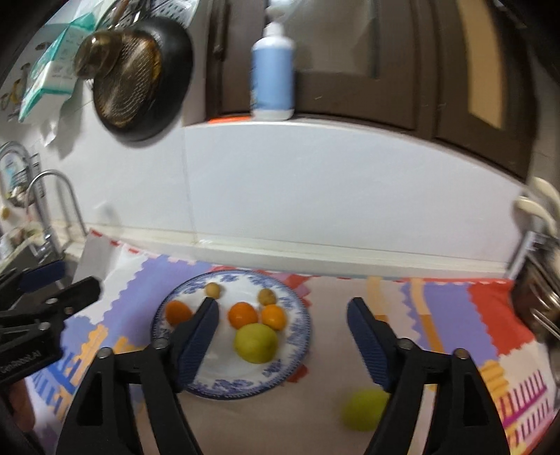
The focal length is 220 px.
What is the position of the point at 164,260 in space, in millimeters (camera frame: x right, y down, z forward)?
(-233, 39, 376)

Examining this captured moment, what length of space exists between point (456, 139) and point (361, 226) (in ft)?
0.860

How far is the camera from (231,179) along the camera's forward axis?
0.308 metres

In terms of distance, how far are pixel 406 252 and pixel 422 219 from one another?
0.066 metres

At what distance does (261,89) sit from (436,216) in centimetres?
33.2

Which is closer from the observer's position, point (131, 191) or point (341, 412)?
point (341, 412)

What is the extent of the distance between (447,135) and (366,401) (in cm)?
42.4

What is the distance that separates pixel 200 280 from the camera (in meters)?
0.334

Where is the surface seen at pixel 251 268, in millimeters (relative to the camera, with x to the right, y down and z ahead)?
(-55, 48, 368)

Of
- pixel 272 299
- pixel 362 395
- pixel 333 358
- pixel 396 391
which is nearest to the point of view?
pixel 396 391

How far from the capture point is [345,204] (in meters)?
0.307

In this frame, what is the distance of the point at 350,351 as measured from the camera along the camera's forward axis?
0.246 m

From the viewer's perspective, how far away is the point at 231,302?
0.310 metres

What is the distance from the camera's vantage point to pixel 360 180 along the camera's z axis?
28.5cm

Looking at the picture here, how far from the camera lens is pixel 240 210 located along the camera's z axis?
0.334 m

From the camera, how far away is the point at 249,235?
1.172ft
